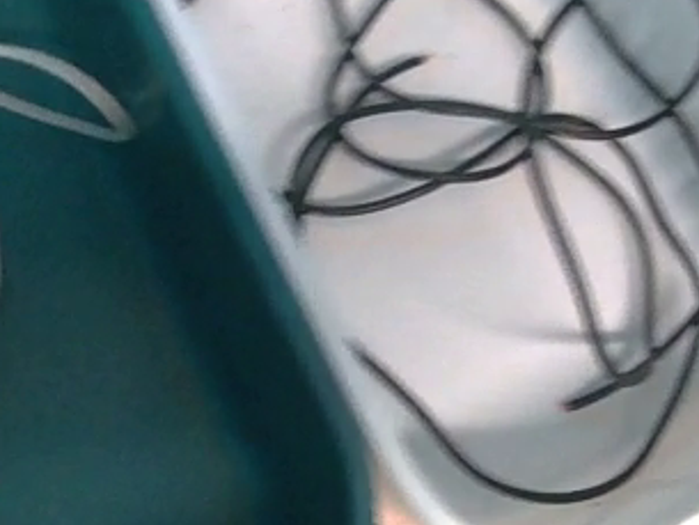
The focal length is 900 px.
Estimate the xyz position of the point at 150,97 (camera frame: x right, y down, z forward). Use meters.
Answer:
(-0.048, -0.040, 0.221)

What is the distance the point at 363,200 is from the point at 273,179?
28mm

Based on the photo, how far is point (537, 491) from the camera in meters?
0.250

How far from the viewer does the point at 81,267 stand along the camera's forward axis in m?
0.252

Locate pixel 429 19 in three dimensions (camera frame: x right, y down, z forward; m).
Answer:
(0.028, -0.083, 0.303)

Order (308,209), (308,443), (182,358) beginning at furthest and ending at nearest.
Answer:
(308,209), (182,358), (308,443)

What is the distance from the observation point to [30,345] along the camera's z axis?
0.798ft

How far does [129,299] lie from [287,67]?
0.090 metres

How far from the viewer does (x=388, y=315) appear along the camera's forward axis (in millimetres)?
268

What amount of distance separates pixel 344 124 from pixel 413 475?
12.5cm

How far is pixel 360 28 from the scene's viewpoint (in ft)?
0.959

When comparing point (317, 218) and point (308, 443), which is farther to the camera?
point (317, 218)

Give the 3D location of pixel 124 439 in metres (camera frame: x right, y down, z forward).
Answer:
(-0.059, 0.046, 0.241)

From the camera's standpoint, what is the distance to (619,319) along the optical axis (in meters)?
0.285

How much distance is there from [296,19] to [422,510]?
0.170m

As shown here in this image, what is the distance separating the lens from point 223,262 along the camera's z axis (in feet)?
0.710

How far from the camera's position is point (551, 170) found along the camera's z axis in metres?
0.296

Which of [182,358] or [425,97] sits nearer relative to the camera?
[182,358]

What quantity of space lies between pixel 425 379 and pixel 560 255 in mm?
63

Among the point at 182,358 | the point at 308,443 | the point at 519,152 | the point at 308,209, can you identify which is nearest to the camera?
the point at 308,443

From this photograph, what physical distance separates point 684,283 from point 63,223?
195mm

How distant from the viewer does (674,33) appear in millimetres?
279

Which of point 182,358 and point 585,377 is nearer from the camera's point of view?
point 182,358
